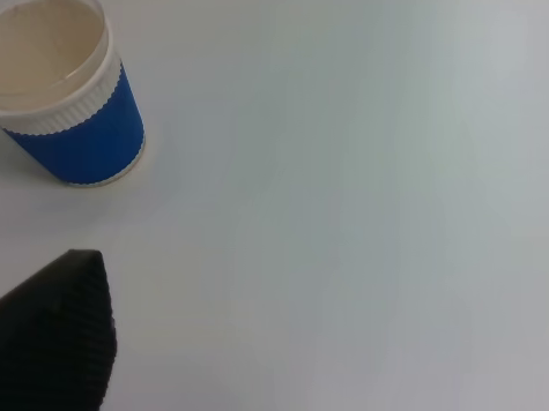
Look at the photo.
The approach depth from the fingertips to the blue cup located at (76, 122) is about 22.8 centimeters.
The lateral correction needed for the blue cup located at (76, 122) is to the left.
